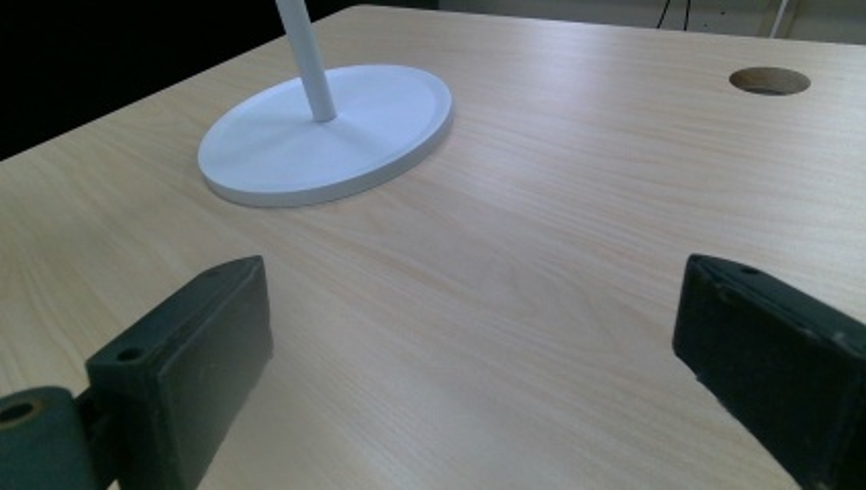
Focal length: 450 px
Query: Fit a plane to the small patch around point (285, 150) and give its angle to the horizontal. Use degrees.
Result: 1 degree
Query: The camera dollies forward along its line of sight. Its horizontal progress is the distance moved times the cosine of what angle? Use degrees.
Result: 42 degrees
